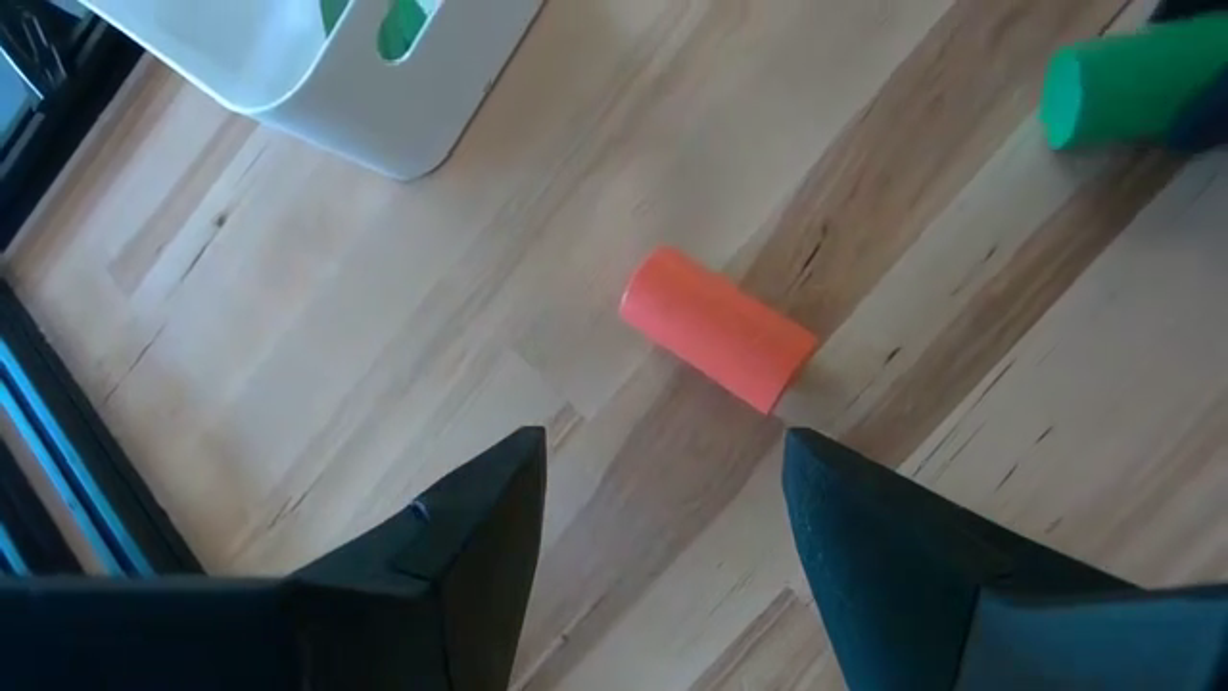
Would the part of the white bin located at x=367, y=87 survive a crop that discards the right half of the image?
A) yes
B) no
A) yes
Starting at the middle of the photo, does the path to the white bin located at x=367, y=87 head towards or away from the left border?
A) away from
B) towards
B) towards
